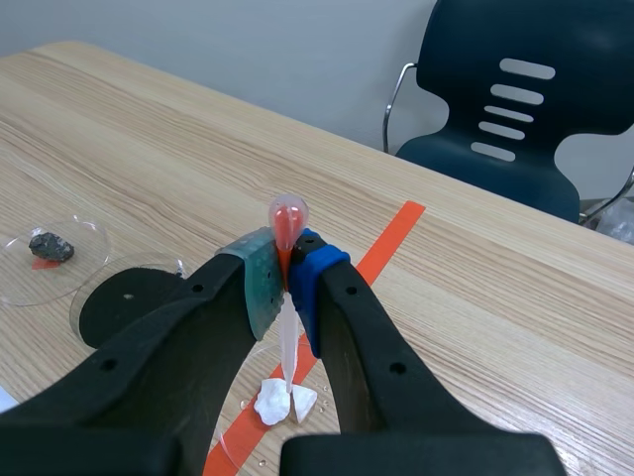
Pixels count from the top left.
How far into the scene is the mineral at x=282, y=402, counting from the camera (inches)? Number only. 9.3
Estimate depth: the dropper at x=287, y=223. Give it in inches. Number only. 4.5
What's the range from the camera to the dish at x=230, y=436 (inches)? Number only. 9.0
Can you estimate how far the dropper at x=287, y=223 is from the spot at pixel x=617, y=328 (inches)? Number only. 12.3
